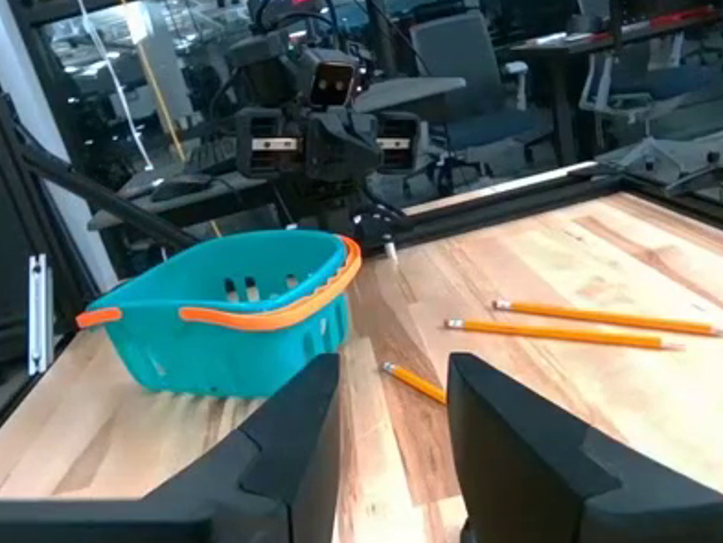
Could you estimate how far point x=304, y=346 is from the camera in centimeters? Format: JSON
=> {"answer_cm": 47.8}
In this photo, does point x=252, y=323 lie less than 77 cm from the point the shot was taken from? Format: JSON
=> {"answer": true}
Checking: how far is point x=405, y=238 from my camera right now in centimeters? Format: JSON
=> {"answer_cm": 79.2}
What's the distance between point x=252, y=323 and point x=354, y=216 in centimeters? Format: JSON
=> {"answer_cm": 36.9}
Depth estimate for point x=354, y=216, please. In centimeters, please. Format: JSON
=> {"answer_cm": 78.0}
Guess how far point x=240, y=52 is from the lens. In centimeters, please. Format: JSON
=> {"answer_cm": 58.8}
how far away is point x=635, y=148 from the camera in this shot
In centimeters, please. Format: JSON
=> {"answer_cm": 336.7}
